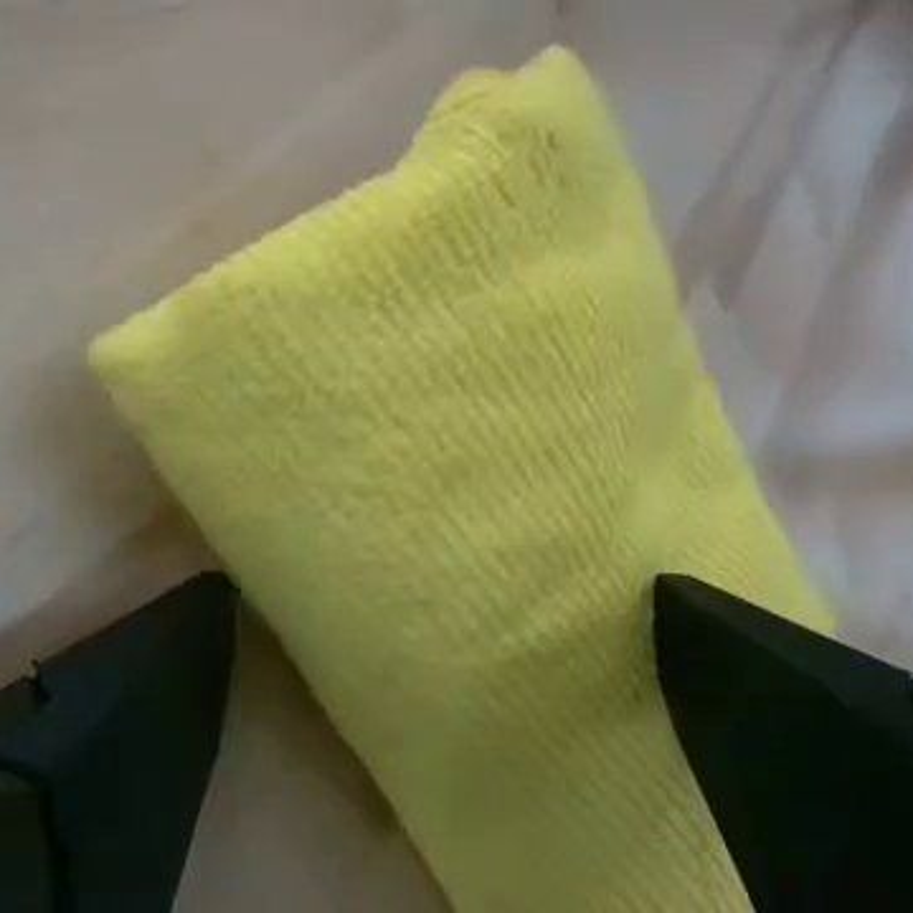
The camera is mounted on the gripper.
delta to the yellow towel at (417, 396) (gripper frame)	left: 0.5 cm, up: 3.1 cm, back: 0.6 cm
